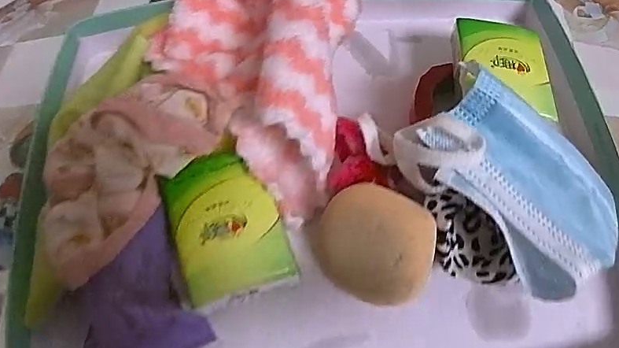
Prompt: Quick check: the tan soft ball at (373, 238) wider than 30 millimetres? Return a boolean.
Response: True

Prompt: Depth to the blue face mask, please. In millimetres, please.
Response: 179 millimetres

